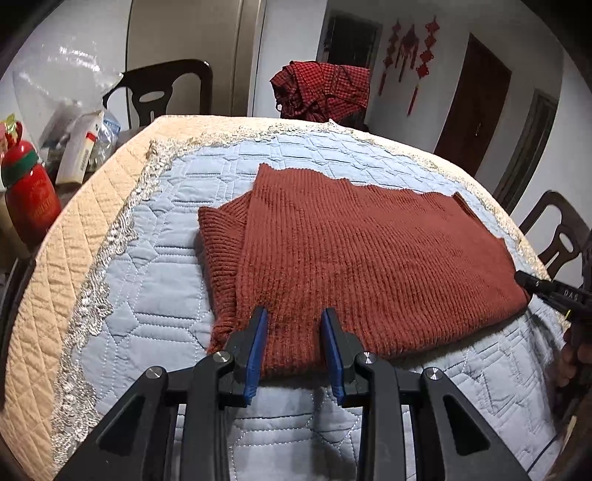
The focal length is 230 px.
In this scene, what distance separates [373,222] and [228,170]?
0.598 feet

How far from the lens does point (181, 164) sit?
268mm

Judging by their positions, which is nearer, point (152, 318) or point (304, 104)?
point (152, 318)

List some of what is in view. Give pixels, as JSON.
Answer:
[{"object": "clear plastic bag", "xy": [63, 88]}]

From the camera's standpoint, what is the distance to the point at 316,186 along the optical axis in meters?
0.235

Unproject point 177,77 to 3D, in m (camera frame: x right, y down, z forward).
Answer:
(-0.372, -0.574, 0.504)

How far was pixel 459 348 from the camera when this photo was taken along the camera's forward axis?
0.136 meters

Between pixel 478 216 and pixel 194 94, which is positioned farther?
pixel 194 94

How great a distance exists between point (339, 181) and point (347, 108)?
0.954 m

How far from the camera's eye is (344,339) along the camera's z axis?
9.3 centimetres

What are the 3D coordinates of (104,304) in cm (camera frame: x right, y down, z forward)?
(-13.4, 3.5, 11.9)

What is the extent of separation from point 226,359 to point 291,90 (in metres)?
1.132

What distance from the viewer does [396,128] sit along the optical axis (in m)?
2.521

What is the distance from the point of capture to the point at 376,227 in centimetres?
19.3

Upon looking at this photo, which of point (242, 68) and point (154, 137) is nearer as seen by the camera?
point (154, 137)

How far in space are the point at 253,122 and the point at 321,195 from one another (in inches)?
13.51

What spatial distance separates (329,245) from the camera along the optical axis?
16.8 cm

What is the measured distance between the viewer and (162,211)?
0.641 ft
